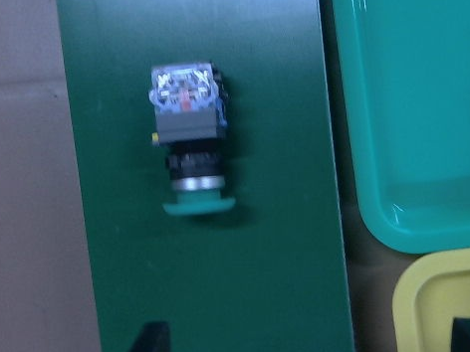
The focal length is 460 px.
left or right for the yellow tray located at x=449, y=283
Right
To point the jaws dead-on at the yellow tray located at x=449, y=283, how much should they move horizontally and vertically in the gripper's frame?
Right 4.4 inches; down 1.6 inches
